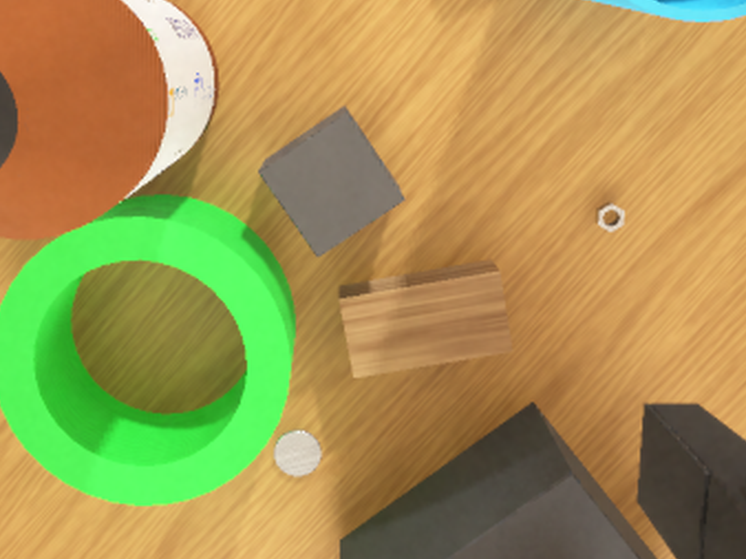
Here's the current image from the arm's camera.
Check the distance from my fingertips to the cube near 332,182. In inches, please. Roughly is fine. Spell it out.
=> Eight inches.
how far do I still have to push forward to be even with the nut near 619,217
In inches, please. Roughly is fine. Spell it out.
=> Nine inches.
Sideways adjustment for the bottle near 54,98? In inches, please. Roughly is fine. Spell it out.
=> Two inches to the left.
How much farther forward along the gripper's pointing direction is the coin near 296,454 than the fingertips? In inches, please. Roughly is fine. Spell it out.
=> Nine inches.
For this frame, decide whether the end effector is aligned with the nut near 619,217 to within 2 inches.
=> No.
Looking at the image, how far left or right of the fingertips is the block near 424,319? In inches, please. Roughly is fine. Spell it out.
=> Two inches to the right.
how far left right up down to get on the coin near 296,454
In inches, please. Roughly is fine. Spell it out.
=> Zero inches to the left, then five inches down.
